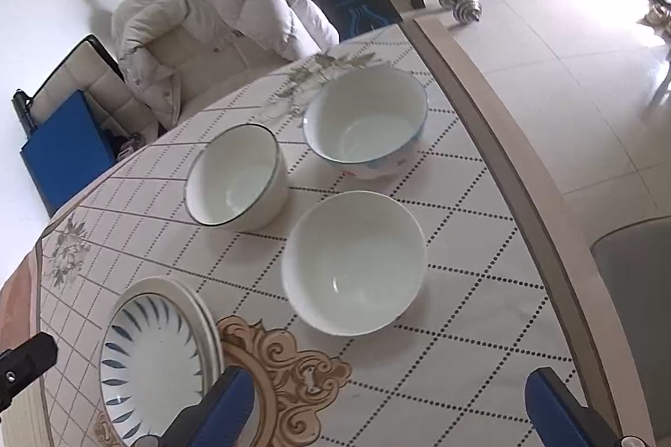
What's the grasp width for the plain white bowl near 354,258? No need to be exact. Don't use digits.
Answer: one hundred fifteen millimetres
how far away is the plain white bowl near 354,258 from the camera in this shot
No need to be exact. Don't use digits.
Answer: three hundred thirteen millimetres
